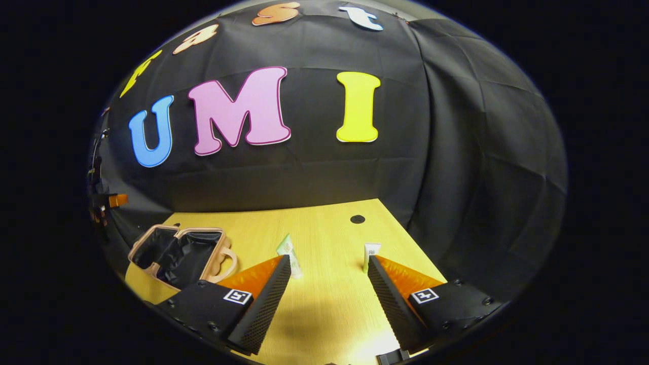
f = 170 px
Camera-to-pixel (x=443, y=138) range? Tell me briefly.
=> Roughly 568 millimetres from the viewpoint.
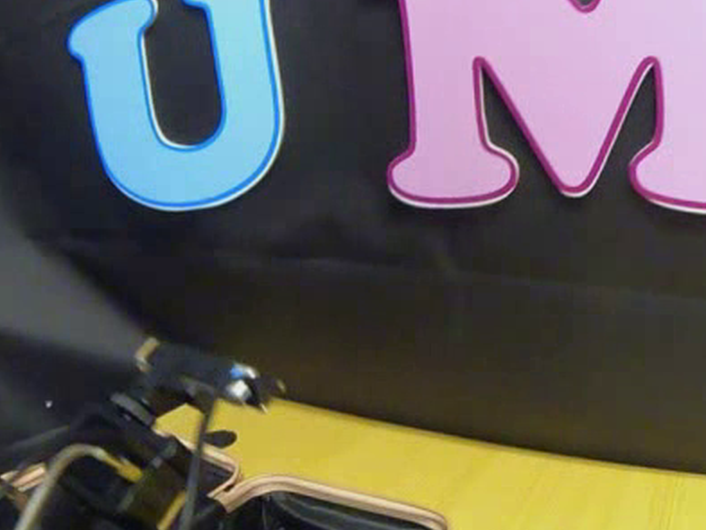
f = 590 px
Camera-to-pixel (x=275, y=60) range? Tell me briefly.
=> Roughly 530 millimetres from the viewpoint.
